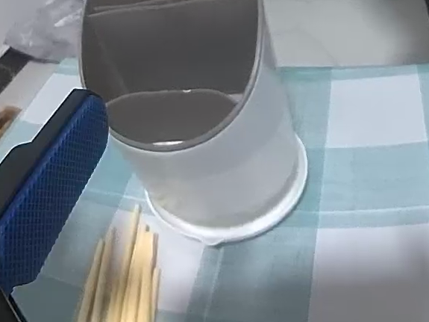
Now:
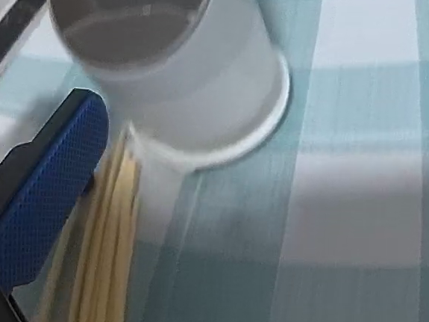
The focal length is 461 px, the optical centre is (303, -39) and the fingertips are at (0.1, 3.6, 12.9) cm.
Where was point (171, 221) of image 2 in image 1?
[194, 291]
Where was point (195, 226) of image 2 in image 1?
[218, 296]
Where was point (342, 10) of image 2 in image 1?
[352, 93]
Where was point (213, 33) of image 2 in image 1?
[252, 114]
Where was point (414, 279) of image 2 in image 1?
out of view
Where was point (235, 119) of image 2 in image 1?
[258, 196]
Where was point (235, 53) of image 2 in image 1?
[271, 133]
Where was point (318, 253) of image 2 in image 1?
[343, 318]
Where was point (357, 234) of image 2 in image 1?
[381, 299]
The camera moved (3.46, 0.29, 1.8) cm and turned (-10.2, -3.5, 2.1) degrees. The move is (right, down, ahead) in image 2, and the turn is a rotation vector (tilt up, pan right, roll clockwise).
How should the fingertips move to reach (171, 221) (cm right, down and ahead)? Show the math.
Match in image 1: (194, 291)
Lens distortion: noticeable, but triangulation still works here
Without the rotation = (194, 291) rotated by (10.2, 3.5, -2.1) degrees = (242, 180)
Shift in x = 242 - 171 = 71 px
Pixels from centre = 242 - 303 = -61 px
Depth = (focal length * move right - pixels from centre * move ahead) / shift = (461 * 3.46 - (-61) * 1.8) / 71 = (1595.06 - (-109.8)) / 71 = 1704.86 / 71 = 24.0 cm
Right of the camera ~ -8.0 cm
Down from the camera ~ 15.8 cm
Offset = (right, down, depth) - fingertips = (-8.0, 15.8, 24.0) - (0.1, 3.6, 12.9) = (-8.1, 12.2, 11.1) cm
Would closing now pinch that exact spot? no
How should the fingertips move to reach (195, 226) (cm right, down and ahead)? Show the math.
Match in image 1: (218, 296)
Lens distortion: noticeable, but triangulation still works here
Without the rotation = (218, 296) rotated by (10.2, 3.5, -2.1) degrees = (264, 184)
Shift in x = 264 - 195 = 69 px
Pixels from centre = 264 - 303 = -39 px
Depth = (focal length * move right - pixels from centre * move ahead) / shift = (461 * 3.46 - (-39) * 1.8) / 69 = (1595.06 - (-70.2)) / 69 = 1665.26 / 69 = 24.1 cm
Right of the camera ~ -6.6 cm
Down from the camera ~ 16.1 cm
Offset = (right, down, depth) - fingertips = (-6.6, 16.1, 24.1) - (0.1, 3.6, 12.9) = (-6.7, 12.5, 11.2) cm
Would closing now pinch that exact spot? no
